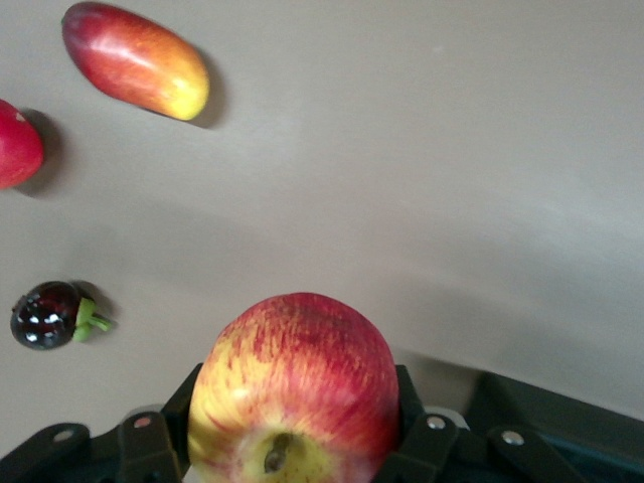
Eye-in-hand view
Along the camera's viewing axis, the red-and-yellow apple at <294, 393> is 105 mm out.
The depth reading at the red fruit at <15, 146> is 314 mm.
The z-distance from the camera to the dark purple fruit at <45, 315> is 333 mm.
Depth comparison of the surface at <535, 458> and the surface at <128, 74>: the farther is the surface at <128, 74>.
